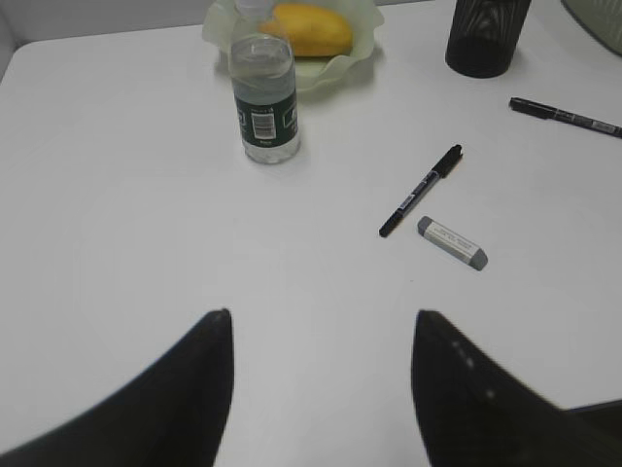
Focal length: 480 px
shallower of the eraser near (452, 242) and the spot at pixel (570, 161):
the eraser near (452, 242)
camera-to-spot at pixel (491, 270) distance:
40.6 cm
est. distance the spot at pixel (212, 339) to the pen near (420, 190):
38.1 cm
